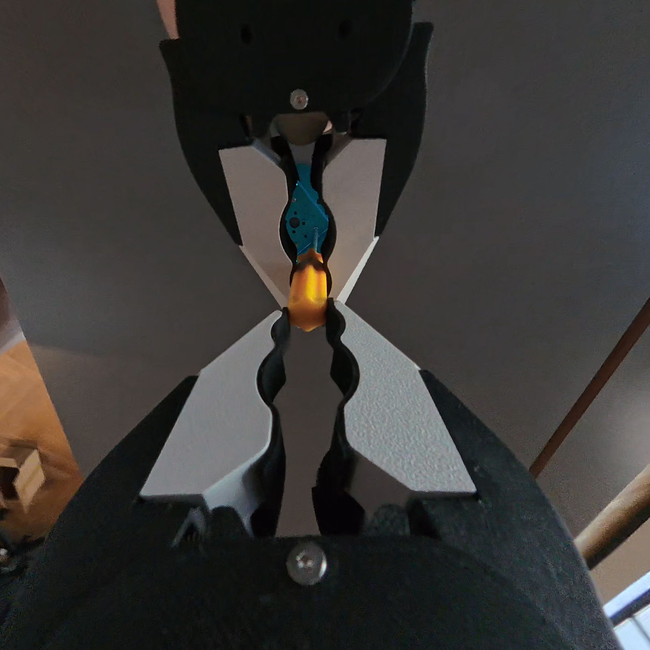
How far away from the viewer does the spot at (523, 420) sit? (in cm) 40.8 centimetres
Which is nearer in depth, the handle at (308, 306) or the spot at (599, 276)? the handle at (308, 306)
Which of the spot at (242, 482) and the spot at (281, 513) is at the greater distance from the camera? the spot at (281, 513)
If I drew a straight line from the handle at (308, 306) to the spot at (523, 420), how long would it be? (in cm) 39.4 centimetres
